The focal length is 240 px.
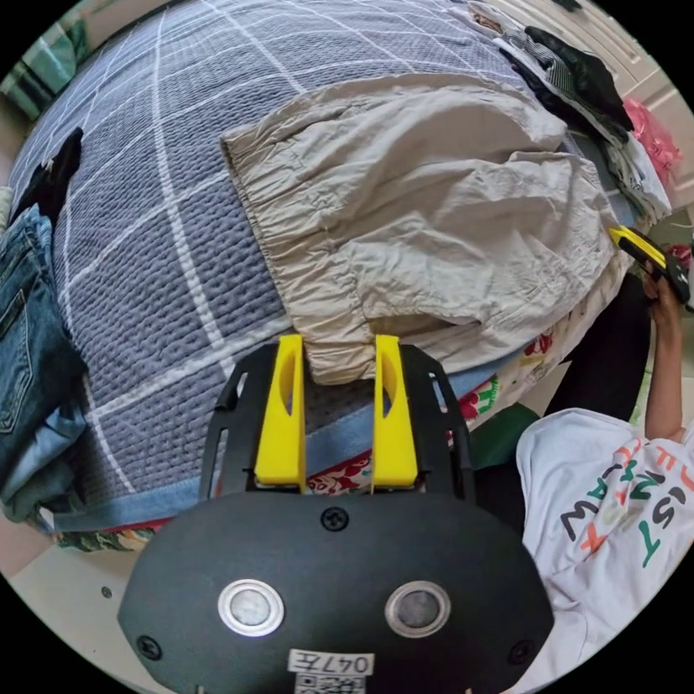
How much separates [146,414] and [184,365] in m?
0.07

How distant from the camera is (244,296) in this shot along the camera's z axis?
168 mm

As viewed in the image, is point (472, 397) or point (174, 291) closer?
point (174, 291)

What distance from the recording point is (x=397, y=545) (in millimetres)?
42

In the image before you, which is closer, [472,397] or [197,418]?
[197,418]

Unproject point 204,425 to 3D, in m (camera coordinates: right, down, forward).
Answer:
(-0.111, 0.063, 0.160)

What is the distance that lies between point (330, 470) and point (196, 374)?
13.4 cm

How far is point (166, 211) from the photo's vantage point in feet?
0.51

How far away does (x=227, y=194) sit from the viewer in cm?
16.3

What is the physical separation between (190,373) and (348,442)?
134 millimetres

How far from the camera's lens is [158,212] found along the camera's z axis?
15.4 cm

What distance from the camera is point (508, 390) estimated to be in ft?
0.70

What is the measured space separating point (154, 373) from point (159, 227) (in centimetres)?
13.0

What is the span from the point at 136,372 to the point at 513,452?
569mm

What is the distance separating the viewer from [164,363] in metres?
0.16

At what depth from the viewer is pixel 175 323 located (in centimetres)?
16.0

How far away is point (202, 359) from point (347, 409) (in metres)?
0.12

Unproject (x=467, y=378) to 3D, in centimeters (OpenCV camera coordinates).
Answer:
(9.9, 2.6, 18.0)

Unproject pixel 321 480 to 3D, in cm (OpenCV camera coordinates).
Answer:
(-2.2, 11.8, 19.1)

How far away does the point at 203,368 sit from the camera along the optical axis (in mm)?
162
